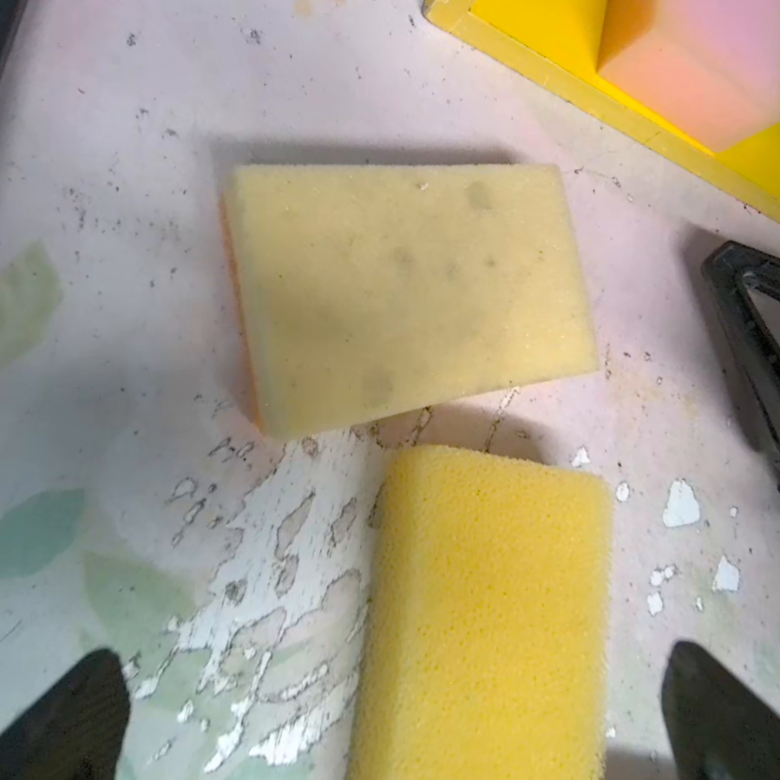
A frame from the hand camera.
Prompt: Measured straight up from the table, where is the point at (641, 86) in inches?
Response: 0.7 inches

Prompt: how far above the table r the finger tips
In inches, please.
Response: 3.1 inches

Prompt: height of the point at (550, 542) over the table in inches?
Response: 1.0 inches

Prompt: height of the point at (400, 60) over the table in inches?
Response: 0.0 inches

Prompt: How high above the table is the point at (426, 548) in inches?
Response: 1.0 inches

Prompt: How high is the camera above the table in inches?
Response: 6.8 inches

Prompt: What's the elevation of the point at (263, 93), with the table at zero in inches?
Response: 0.0 inches

